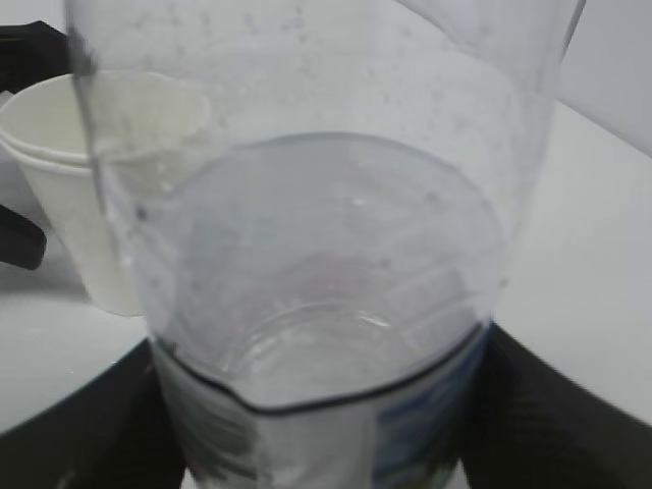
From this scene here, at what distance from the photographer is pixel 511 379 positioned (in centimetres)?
8.2

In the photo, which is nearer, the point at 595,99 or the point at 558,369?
the point at 558,369

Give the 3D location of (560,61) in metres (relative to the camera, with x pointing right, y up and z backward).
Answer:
(0.202, 0.143, -0.439)

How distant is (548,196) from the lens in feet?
1.09

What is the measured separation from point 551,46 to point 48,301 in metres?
0.42

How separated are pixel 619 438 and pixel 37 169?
0.20 meters

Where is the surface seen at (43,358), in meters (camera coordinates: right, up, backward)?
(-0.118, -0.055, -0.208)

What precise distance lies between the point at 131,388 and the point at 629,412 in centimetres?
20.9

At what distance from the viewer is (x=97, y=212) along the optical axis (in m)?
0.20

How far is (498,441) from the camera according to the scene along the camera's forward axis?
0.09 m

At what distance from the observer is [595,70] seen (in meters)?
0.41

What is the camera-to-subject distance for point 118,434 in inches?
2.78

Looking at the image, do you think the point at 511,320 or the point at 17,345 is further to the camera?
the point at 511,320

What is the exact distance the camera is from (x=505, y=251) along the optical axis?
0.935 ft

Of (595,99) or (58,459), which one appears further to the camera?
(595,99)

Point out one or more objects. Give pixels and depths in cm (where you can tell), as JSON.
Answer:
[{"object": "cup", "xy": [61, 173], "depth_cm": 18.6}, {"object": "bottle", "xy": [317, 234]}]

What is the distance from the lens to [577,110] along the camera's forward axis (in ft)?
1.43

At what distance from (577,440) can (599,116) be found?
418mm
